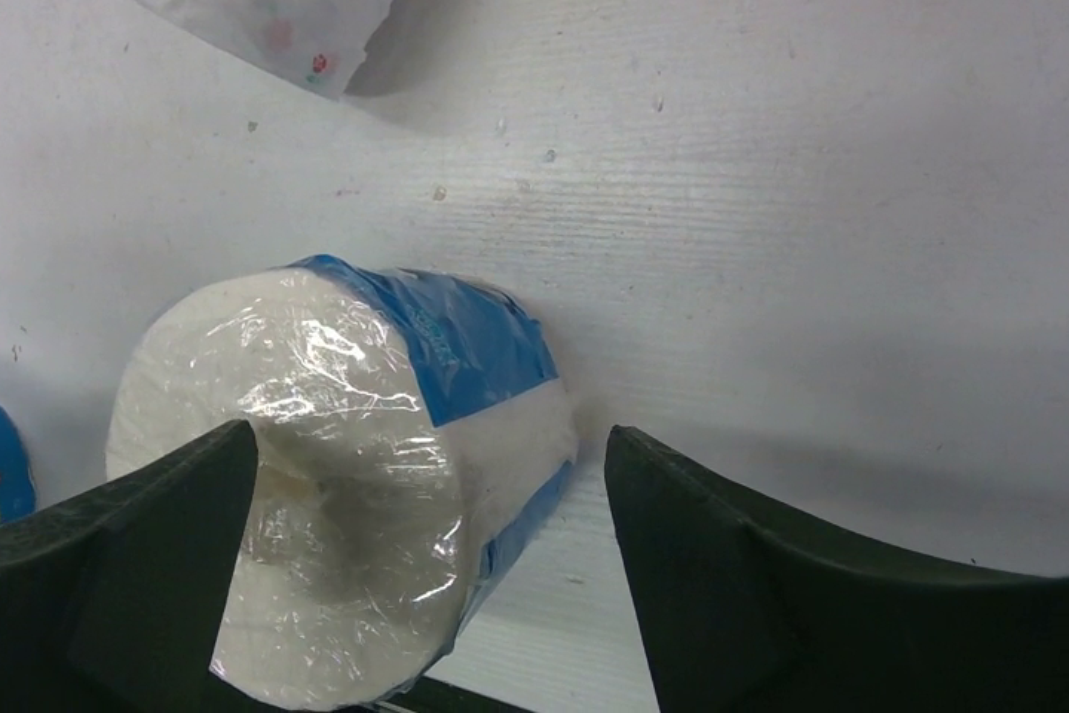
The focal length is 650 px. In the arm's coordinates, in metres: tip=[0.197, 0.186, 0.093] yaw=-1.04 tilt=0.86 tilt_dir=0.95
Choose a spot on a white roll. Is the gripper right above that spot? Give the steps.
White roll: pixel (383, 370)
Where the gripper would land: (428, 434)
Error right in the image ≈ -0.006 m
Error up in the image ≈ 0.016 m
Image right, in the arm's axes = (cos(yaw), sin(yaw)) = (cos(-1.04), sin(-1.04)) = (0.506, -0.862)
Image up, in the arm's axes = (-sin(yaw), cos(yaw)) = (0.862, 0.506)
Move = error right · image right + error up · image up = -0.006 · (0.506, -0.862) + 0.016 · (0.862, 0.506) = (0.011, 0.013) m
New position = tip + move = (0.197, 0.186) + (0.011, 0.013) = (0.208, 0.199) m
Length of the move = √(0.011² + 0.013²) = 0.017 m
Lined up (within 0.02 m)? 0.017 < 0.02, so yes
